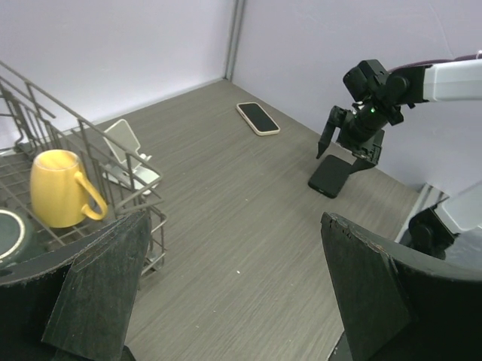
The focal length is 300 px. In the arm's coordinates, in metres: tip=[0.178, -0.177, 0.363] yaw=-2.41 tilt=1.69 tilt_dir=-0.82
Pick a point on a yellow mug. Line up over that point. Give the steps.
Yellow mug: pixel (61, 188)
Spot straight below the gripper: below the picture
Gap right in the picture ≈ -0.221 m
Gap up in the picture ≈ 0.206 m
Picture right, in the arm's axes = (cos(yaw), sin(yaw)) = (cos(-2.41), sin(-2.41)) = (-0.744, -0.668)
Picture up, in the arm's axes = (-sin(yaw), cos(yaw)) = (0.668, -0.744)
Move = gap right * picture right + gap up * picture up = -0.221 * (-0.744, -0.668) + 0.206 * (0.668, -0.744) = (0.302, -0.006) m
Target = tip + move = (0.178, -0.177) + (0.302, -0.006) = (0.480, -0.183) m
Length of the move = sqrt(0.302^2 + (-0.006)^2) = 0.302 m
Lined up to begin with (within 0.02 m)? 0.302 >= 0.02, so no
